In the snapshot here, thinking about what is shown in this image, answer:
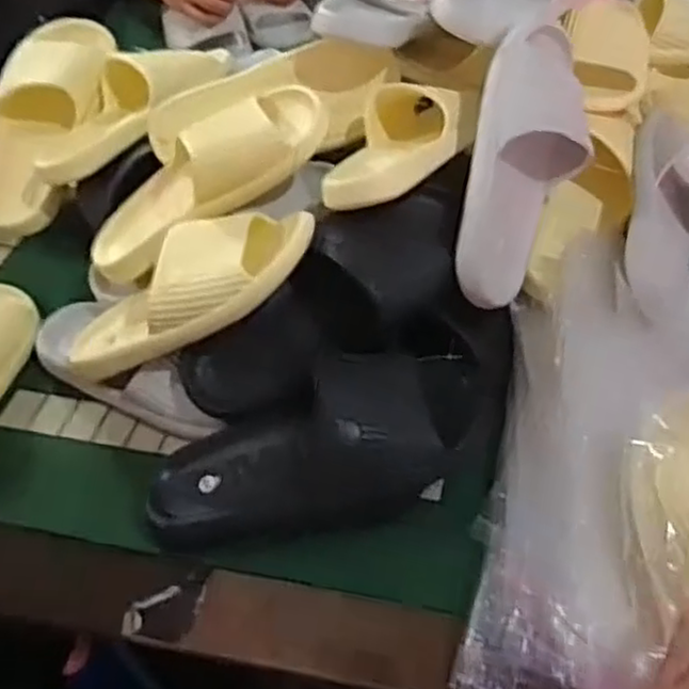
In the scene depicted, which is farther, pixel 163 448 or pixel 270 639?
pixel 163 448

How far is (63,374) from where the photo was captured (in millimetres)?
695

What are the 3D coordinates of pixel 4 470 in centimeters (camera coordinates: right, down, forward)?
(-27.4, 10.1, 66.0)

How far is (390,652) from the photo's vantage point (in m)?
0.55

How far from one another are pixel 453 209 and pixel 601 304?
143 mm

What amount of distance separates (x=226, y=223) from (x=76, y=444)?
22.9 cm

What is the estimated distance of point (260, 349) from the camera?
612 millimetres

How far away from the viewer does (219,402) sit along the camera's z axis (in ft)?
2.04

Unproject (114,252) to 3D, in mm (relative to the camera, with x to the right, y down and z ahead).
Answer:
(-200, -83, 688)

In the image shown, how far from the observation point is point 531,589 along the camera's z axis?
500 millimetres

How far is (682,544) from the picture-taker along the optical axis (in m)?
0.45

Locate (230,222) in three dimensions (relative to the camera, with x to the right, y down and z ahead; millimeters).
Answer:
(-92, -102, 629)

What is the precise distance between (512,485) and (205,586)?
24.2cm

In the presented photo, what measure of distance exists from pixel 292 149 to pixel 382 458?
269mm

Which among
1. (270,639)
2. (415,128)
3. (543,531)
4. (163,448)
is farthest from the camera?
(415,128)

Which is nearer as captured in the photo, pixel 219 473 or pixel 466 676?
pixel 466 676

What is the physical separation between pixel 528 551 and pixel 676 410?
0.14 metres

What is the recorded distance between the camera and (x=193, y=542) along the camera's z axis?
60.2 centimetres

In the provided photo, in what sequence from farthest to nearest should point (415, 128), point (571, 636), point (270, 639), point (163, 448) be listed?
point (415, 128), point (163, 448), point (270, 639), point (571, 636)

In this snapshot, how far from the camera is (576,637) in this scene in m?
0.47

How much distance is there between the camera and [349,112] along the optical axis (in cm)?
71.5

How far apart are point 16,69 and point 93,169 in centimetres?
15.8
